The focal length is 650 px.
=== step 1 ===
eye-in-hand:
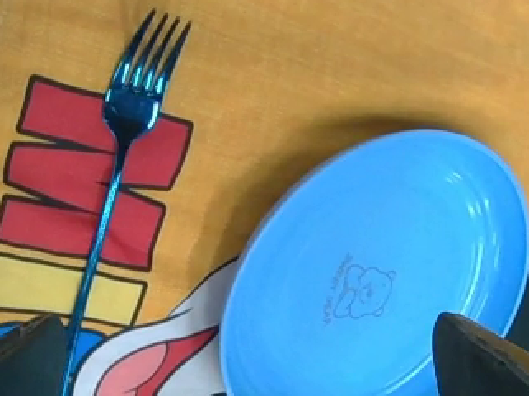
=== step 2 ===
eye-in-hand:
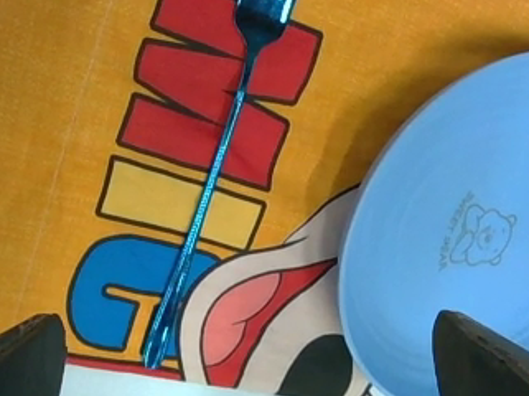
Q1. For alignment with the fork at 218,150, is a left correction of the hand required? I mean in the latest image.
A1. yes

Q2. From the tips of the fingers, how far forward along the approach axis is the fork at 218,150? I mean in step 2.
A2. approx. 0.131 meters

